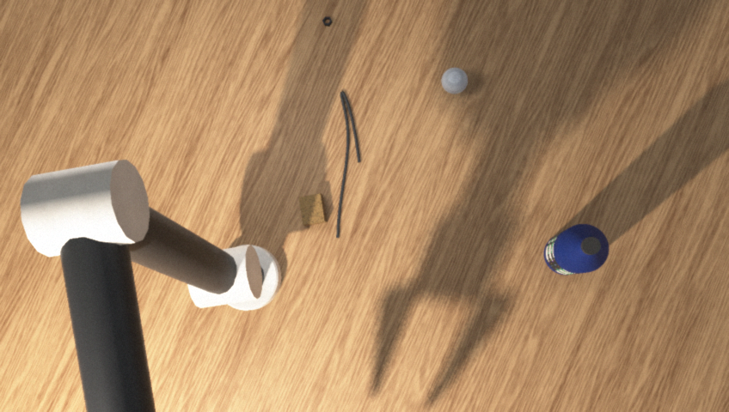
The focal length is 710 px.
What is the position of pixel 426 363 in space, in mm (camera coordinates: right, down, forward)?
(133, 336, 1515)

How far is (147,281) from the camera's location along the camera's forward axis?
161.9 centimetres

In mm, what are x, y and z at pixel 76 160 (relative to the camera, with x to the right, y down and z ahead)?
(-680, -109, 1676)

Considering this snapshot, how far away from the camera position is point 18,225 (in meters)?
1.677

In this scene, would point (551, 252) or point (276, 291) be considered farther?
point (276, 291)

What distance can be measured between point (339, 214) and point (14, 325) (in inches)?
31.70

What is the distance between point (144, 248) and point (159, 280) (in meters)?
0.628

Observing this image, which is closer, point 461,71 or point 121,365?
point 121,365

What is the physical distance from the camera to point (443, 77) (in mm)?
1537

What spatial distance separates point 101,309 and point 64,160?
909 millimetres

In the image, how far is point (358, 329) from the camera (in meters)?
1.543

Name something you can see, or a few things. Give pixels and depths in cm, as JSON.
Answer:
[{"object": "bottle", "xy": [577, 250], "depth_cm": 123.0}, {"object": "ball", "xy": [454, 81], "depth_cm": 151.9}, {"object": "box", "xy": [313, 209], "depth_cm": 155.6}]

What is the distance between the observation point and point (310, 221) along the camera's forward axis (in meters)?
1.554

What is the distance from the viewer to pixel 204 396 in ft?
5.156

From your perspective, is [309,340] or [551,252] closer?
[551,252]

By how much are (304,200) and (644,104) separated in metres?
0.758

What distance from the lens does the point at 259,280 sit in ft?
4.722

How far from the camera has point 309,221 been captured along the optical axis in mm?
1554
